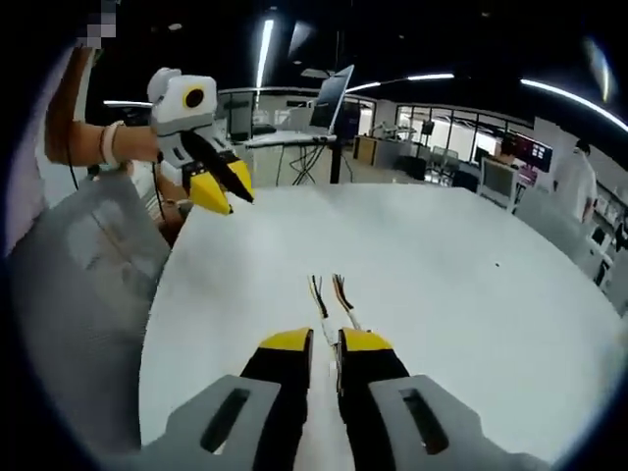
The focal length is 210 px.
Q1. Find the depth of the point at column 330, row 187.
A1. approx. 62.6 centimetres

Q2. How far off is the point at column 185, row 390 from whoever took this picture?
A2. approx. 12.3 centimetres

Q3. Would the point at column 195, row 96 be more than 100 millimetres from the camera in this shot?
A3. yes

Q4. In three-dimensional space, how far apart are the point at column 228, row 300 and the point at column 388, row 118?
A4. approx. 706.9 centimetres

